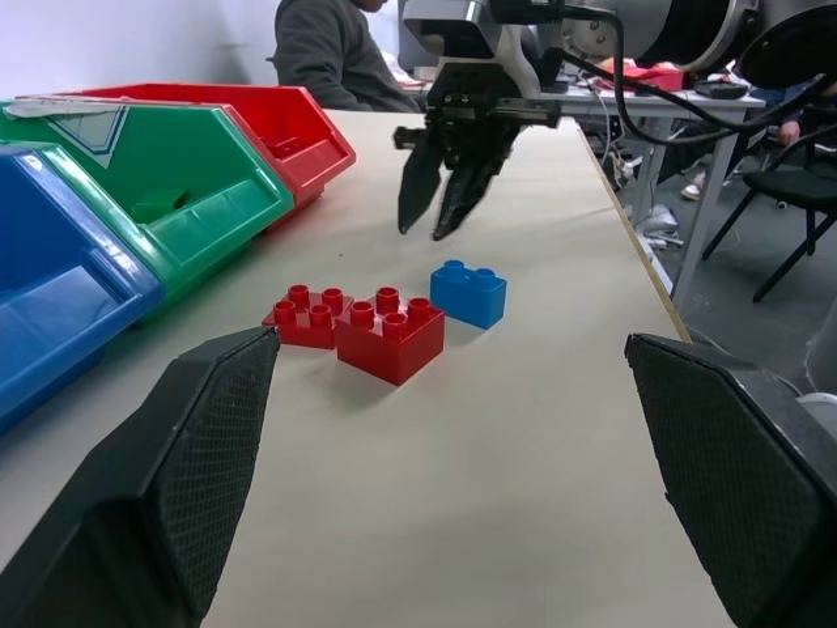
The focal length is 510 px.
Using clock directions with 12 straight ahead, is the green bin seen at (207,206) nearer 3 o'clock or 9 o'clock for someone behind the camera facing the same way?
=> 9 o'clock
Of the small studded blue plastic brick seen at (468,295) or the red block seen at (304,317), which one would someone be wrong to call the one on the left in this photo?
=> the small studded blue plastic brick
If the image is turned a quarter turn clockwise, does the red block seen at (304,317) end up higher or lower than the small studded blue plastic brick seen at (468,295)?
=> higher
